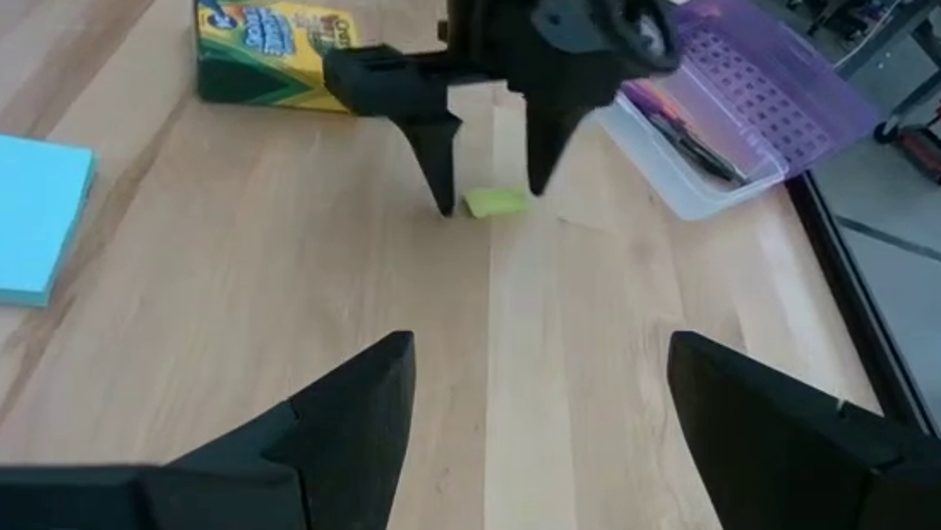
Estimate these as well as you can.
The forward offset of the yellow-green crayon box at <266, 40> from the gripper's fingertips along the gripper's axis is 25.5 cm.
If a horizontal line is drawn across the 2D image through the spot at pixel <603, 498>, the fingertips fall above it.
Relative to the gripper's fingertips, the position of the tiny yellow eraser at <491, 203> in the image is higher.
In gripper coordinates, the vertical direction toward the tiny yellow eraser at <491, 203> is down.
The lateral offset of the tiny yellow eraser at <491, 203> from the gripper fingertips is 0.9 cm left.
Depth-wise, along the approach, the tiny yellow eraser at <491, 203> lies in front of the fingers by 25.3 cm.
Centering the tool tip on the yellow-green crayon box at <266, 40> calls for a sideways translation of 14.2 cm left.
